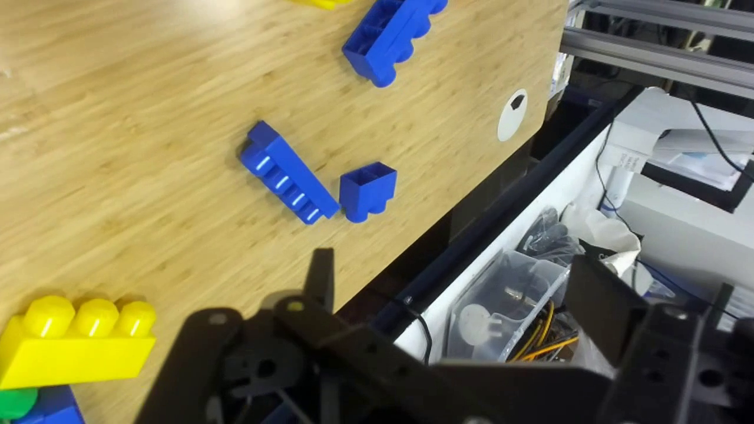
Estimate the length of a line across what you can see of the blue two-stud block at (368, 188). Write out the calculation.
Physical size ≈ 6.1 cm
Edge pixels: (360, 167), (378, 213)
Size in the image = √((378 - 360)² + (213 - 167)²) = 49 px
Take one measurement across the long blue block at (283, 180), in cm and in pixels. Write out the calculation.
Physical size ≈ 3.8 cm
Edge pixels: (272, 192), (302, 162)
Size in the image = √((302 - 272)² + (192 - 162)²) = 42 px
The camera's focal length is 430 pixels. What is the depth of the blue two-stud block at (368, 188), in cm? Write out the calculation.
Distance from the camera = focal length × physical size / size in the image = 430 × 6.1 / 49 = 53.5 cm
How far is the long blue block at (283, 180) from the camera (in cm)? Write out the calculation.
Distance from the camera = focal length × physical size / size in the image = 430 × 3.8 / 42 = 38.9 cm
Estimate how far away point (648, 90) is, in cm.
130.3
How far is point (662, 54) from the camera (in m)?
0.791
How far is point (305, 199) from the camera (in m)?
0.421
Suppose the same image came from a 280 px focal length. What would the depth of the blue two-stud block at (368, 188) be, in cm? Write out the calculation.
Distance from the camera = focal length × physical size / size in the image = 280 × 6.1 / 49 = 34.9 cm
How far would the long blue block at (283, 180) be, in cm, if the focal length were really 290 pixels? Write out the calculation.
Distance from the camera = focal length × physical size / size in the image = 290 × 3.8 / 42 = 26.2 cm
